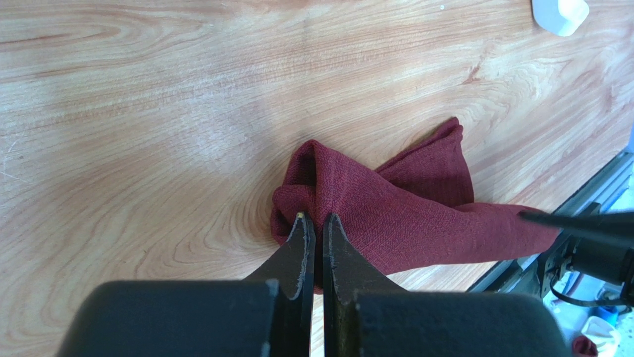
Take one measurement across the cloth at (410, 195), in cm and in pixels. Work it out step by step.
Physical size ≈ 7.4 cm
Edges: (405, 149), (419, 267)
Size in the image = √((419 − 405)² + (267 − 149)²) = 119 px
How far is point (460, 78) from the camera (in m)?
0.23
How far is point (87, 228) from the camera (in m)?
0.12
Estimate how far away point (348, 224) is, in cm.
15.9
